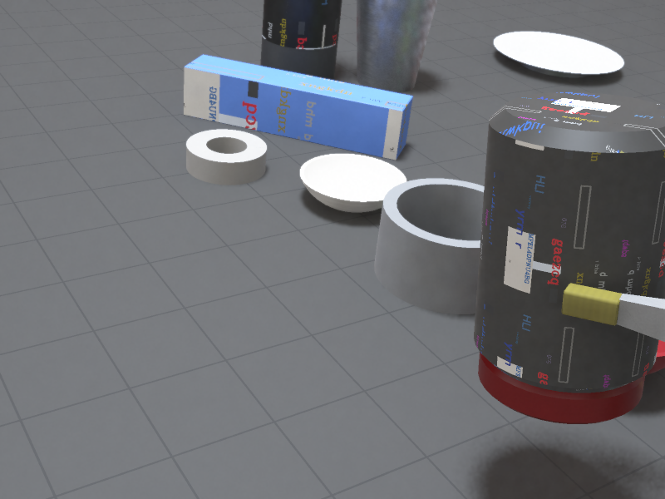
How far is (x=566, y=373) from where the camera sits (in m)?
0.344

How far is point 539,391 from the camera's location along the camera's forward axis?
35.5cm

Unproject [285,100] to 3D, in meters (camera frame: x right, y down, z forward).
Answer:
(-0.040, -0.126, 0.736)

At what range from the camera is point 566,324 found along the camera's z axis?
0.336 metres

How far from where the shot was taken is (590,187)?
314mm

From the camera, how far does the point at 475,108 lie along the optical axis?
85.8cm

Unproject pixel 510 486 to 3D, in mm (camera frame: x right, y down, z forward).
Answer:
(86, 114, 418)

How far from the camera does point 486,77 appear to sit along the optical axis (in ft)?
3.092

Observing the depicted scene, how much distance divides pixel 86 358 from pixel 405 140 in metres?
0.378

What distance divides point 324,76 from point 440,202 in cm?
31.3

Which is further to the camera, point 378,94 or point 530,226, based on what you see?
point 378,94

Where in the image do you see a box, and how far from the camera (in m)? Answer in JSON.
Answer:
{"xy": [298, 106], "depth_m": 0.735}

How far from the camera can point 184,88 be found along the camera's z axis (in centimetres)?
76.0

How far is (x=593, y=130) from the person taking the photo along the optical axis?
1.029 ft

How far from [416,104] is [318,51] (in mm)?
107

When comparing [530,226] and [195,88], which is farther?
[195,88]

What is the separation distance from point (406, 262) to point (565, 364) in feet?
0.666

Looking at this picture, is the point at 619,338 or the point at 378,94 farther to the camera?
the point at 378,94
